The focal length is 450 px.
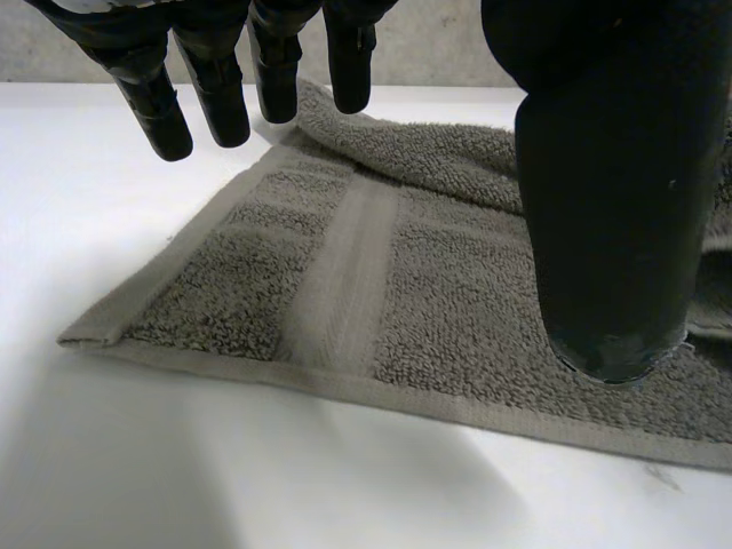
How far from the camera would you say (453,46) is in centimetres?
80.9

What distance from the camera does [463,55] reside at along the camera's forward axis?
2.724 ft

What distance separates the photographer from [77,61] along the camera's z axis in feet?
1.81

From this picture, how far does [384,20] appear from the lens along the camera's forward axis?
720mm

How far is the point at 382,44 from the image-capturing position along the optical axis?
2.425 feet

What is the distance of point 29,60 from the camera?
20.82 inches

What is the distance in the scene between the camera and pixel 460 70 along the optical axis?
2.760ft

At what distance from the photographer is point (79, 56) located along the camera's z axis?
0.55 metres
